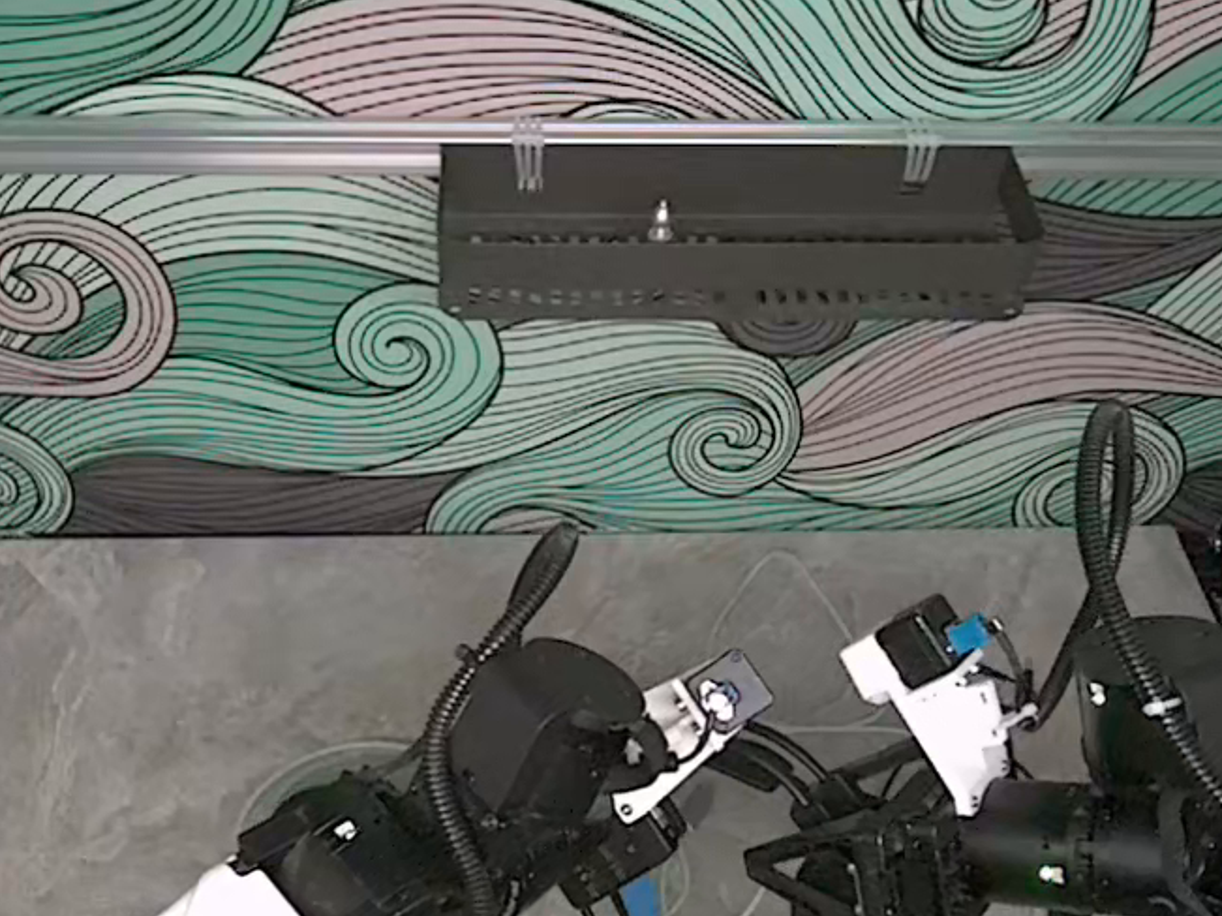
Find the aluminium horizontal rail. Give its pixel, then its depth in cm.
(1119, 141), 98.1 cm
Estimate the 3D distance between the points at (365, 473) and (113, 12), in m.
0.43
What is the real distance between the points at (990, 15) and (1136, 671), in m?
0.60
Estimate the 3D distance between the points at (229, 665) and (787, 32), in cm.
65.7
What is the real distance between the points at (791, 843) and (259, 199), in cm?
67.3
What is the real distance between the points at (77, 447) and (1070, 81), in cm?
85.1
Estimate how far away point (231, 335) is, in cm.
112.4
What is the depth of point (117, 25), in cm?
93.9
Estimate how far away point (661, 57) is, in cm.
95.3
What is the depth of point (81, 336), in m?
1.13
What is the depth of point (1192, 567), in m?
1.24
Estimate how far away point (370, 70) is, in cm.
96.8
